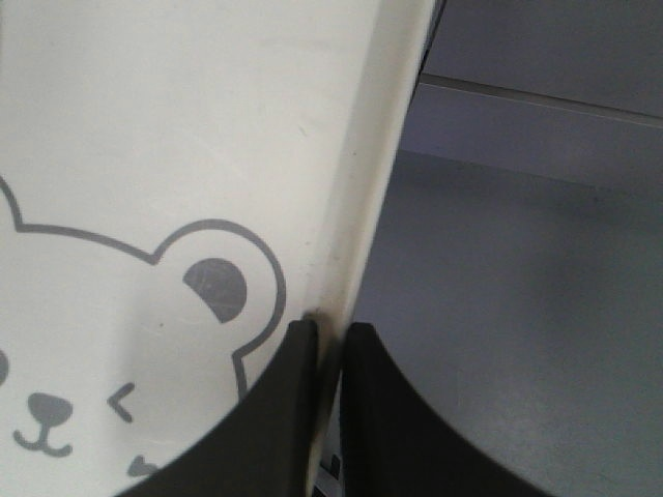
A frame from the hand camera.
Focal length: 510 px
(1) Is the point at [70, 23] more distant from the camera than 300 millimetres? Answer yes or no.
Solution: No.
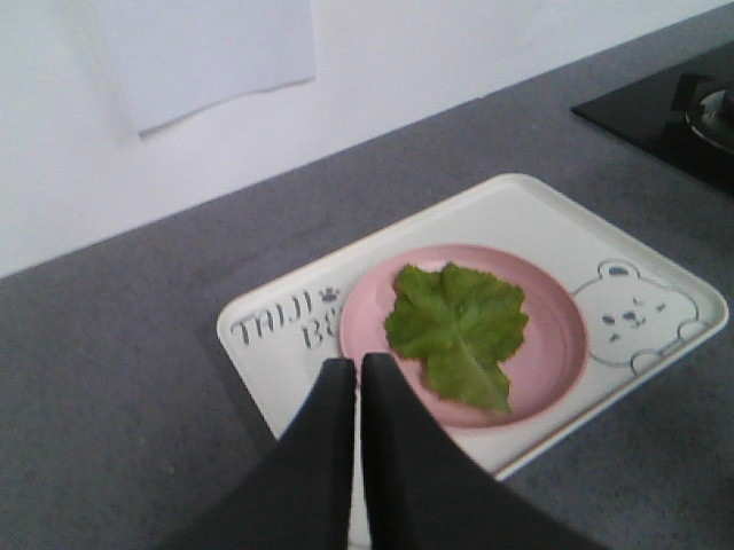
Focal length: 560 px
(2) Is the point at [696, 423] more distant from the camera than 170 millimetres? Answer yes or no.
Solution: Yes.
